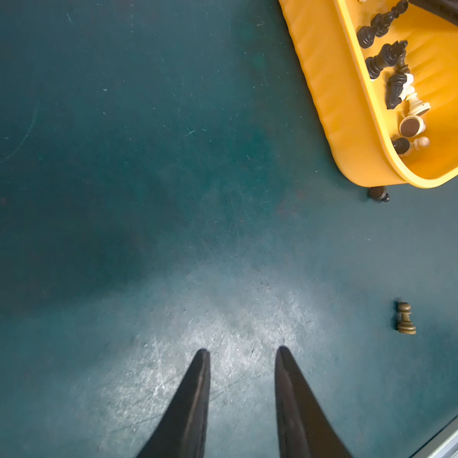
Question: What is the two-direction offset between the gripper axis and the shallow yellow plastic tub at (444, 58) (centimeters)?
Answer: 20.2cm right / 11.0cm up

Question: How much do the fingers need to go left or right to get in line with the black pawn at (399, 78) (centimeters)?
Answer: 16.3cm right

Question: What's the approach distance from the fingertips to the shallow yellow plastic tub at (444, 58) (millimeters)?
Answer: approximately 233mm

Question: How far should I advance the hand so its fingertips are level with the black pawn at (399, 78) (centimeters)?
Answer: approximately 23.7cm

